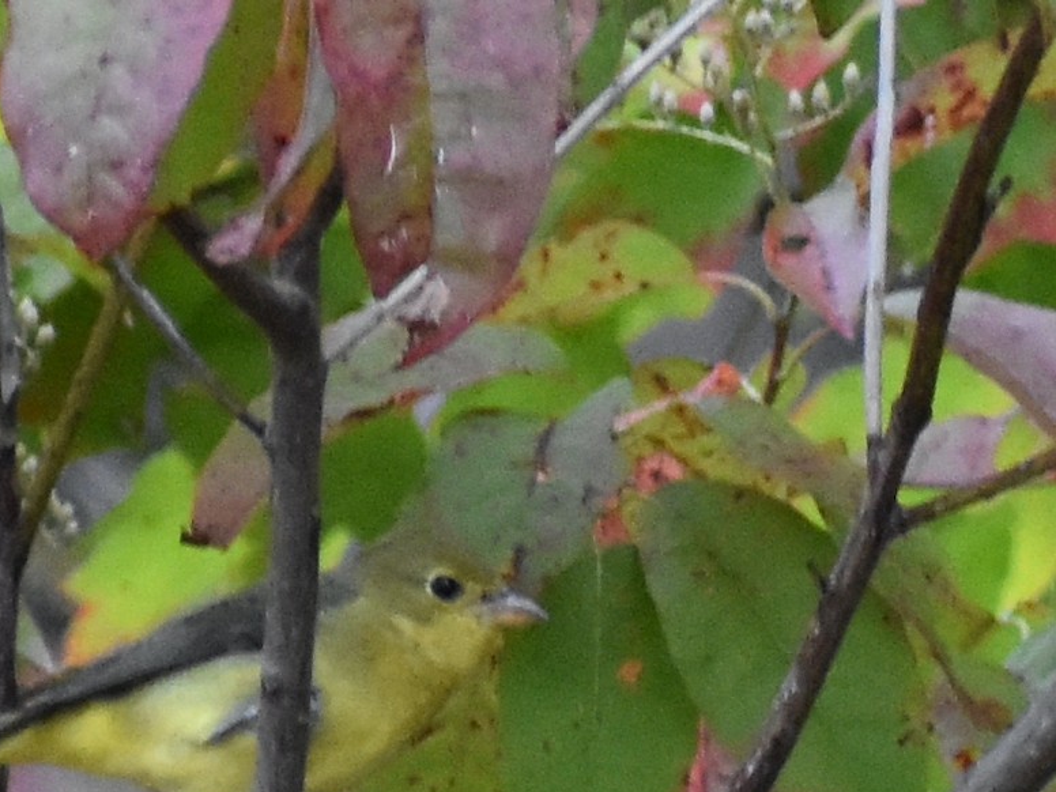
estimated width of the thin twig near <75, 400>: 0.2 inches
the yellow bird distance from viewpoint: 36.0 inches
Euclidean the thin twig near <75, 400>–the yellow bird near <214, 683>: 9.7 inches
